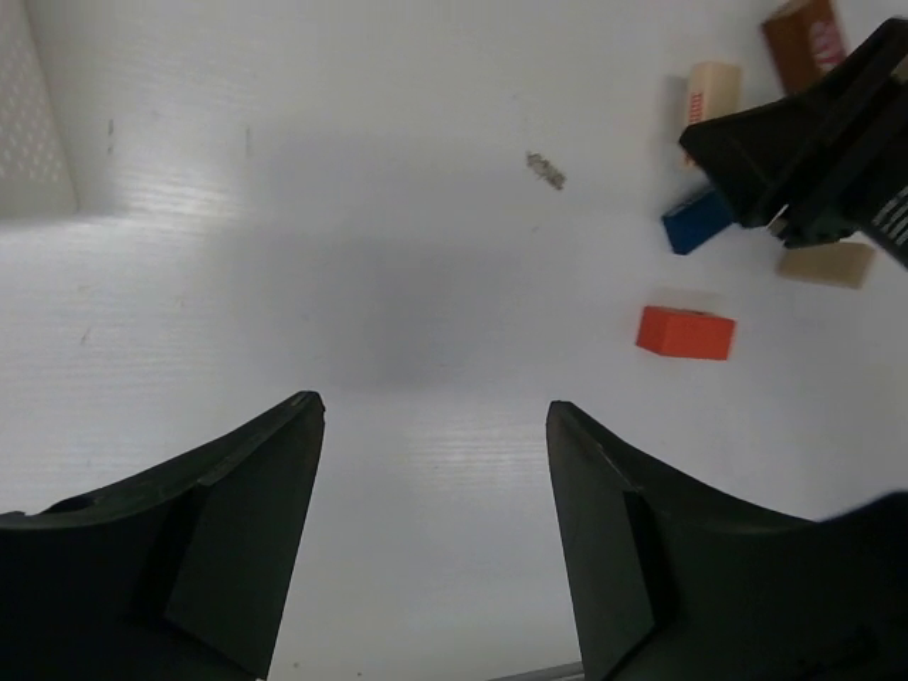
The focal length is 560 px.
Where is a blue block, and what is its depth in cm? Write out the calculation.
Location: (698, 220)
Endpoints: (681, 201), (707, 238)
Span in the image = sqrt((707 - 681)**2 + (238 - 201)**2) = 45 px
True span ~ 3.2 cm
Distance from the camera = focal length * true span / span in the image = 560 * 3.2 / 45 = 39.8 cm
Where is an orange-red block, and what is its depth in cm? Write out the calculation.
Location: (685, 331)
Endpoints: (638, 328), (732, 341)
Span in the image = sqrt((732 - 638)**2 + (341 - 328)**2) = 95 px
True span ~ 6.7 cm
Distance from the camera = focal length * true span / span in the image = 560 * 6.7 / 95 = 39.5 cm
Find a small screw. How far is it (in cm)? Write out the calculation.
Location: (545, 169)
Endpoints: (528, 152), (563, 187)
Span in the image = sqrt((563 - 528)**2 + (187 - 152)**2) = 49 px
True span ~ 3.2 cm
Distance from the camera = focal length * true span / span in the image = 560 * 3.2 / 49 = 36.6 cm
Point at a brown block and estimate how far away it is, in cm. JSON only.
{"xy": [803, 40], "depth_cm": 35.7}
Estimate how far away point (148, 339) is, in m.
0.297
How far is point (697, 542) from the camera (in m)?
0.058
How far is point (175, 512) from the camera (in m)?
0.076
